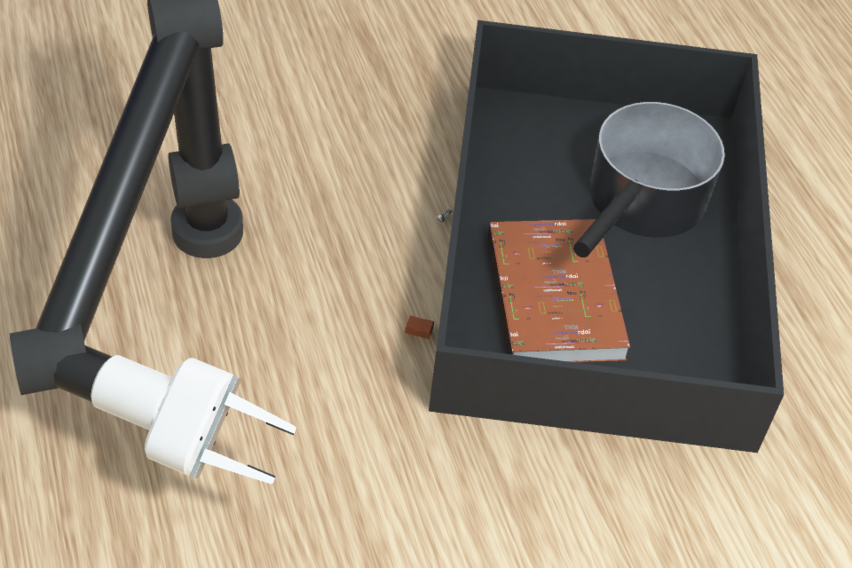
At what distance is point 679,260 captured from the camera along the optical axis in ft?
6.14

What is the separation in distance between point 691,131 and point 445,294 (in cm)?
50.4

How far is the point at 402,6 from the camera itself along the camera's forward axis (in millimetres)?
2181

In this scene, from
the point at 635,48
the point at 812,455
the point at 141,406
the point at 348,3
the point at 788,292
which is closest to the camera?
the point at 141,406

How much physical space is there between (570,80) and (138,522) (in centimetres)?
91.2

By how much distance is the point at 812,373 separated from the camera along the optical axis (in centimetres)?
176.6

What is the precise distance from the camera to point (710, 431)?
1658 millimetres

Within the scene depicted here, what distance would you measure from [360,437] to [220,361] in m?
0.20

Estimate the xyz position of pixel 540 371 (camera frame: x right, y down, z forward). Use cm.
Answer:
(13.1, 10.1, 160.4)

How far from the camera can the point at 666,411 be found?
5.369ft

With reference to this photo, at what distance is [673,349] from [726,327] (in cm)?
8.4

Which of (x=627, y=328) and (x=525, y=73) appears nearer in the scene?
(x=627, y=328)

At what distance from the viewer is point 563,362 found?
1597mm

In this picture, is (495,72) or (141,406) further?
(495,72)

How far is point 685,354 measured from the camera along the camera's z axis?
1767mm

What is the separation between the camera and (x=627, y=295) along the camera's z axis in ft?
5.99

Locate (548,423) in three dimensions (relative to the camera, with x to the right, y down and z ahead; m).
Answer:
(0.148, 0.168, 1.680)
